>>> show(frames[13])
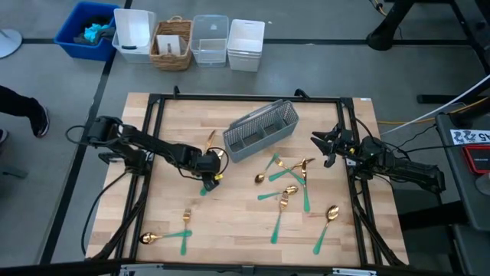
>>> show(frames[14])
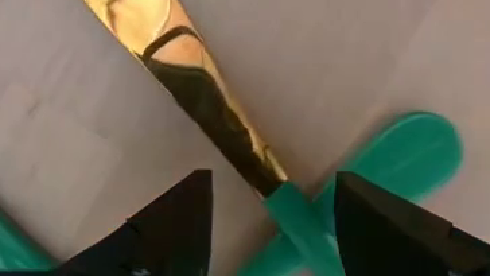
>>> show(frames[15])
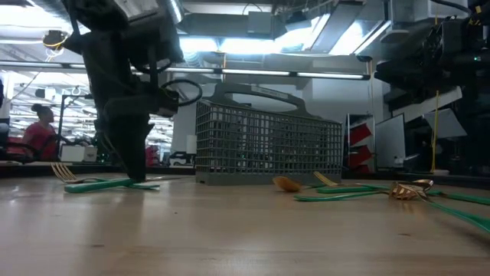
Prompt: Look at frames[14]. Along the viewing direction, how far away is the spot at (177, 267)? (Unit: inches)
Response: The spot at (177, 267) sits about 2.7in away.

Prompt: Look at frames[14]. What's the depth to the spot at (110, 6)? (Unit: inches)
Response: It's 4.1in away.

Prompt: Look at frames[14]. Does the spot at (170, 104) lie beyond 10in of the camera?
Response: No

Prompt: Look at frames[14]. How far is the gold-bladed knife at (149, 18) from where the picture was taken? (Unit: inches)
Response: Somewhere near 4.1in.

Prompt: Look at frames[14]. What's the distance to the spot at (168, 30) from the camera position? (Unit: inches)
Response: The spot at (168, 30) sits about 4.2in away.

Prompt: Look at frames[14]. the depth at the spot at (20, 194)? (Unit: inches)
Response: The depth is 4.3in.

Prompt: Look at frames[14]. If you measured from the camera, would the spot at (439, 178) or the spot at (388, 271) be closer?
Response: The closer one is the spot at (388, 271).

